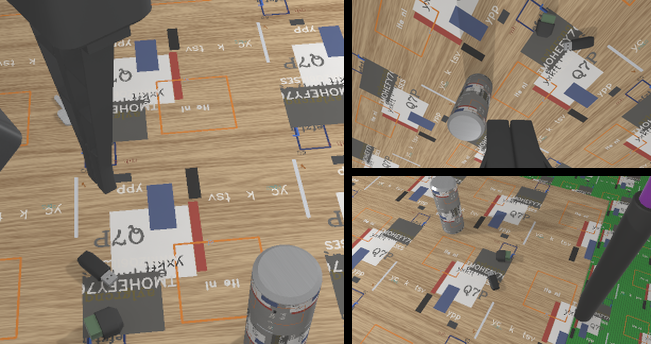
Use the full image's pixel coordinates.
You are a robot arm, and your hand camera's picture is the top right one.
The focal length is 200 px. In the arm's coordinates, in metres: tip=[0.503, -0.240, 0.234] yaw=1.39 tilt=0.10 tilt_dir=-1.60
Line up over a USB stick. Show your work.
USB stick: at (579, 43)
Going straight down, the gripper lands at: (512, 22)
Gap right in the picture ≈ 0.106 m
Gap up in the picture ≈ -0.026 m
Picture right, in the arm's axes = (cos(yaw), sin(yaw)) = (cos(1.39), sin(1.39)) = (0.180, 0.984)
Picture up, in the arm's axes = (-sin(yaw), cos(yaw)) = (-0.984, 0.180)
Move = gap right · picture right + gap up · picture up = 0.106 · (0.180, 0.984) + (-0.026) · (-0.984, 0.180) = (0.045, 0.100) m
New position = tip + move = (0.503, -0.240) + (0.045, 0.100) = (0.548, -0.140) m
Length of the move = √(0.045² + 0.100²) = 0.110 m
Lined up already (within 0.02 m)? 0.110 ≥ 0.02, so no
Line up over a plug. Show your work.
Plug: at (545, 25)
Going straight down, the gripper lands at: (512, 22)
Gap right in the picture ≈ 0.048 m
Gap up in the picture ≈ 0.001 m
Picture right, in the arm's axes = (cos(yaw), sin(yaw)) = (cos(1.39), sin(1.39)) = (0.180, 0.984)
Picture up, in the arm's axes = (-sin(yaw), cos(yaw)) = (-0.984, 0.180)
Move = gap right · picture right + gap up · picture up = 0.048 · (0.180, 0.984) + 0.001 · (-0.984, 0.180) = (0.008, 0.047) m
New position = tip + move = (0.503, -0.240) + (0.008, 0.047) = (0.511, -0.193) m
Length of the move = √(0.008² + 0.047²) = 0.048 m
Lined up already (within 0.02 m)? 0.048 ≥ 0.02, so no
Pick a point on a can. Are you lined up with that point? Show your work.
Can: at (471, 108)
Going straight down, the gripper lands at: (512, 22)
Gap right in the picture ≈ -0.048 m
Gap up in the picture ≈ -0.089 m
Picture right, in the arm's axes = (cos(yaw), sin(yaw)) = (cos(1.39), sin(1.39)) = (0.180, 0.984)
Picture up, in the arm's axes = (-sin(yaw), cos(yaw)) = (-0.984, 0.180)
Move = gap right · picture right + gap up · picture up = -0.048 · (0.180, 0.984) + (-0.089) · (-0.984, 0.180) = (0.079, -0.063) m
New position = tip + move = (0.503, -0.240) + (0.079, -0.063) = (0.582, -0.303) m
Length of the move = √(0.079² + (-0.063)²) = 0.101 m
Lined up (within 0.02 m)? 0.101 ≥ 0.02, so no
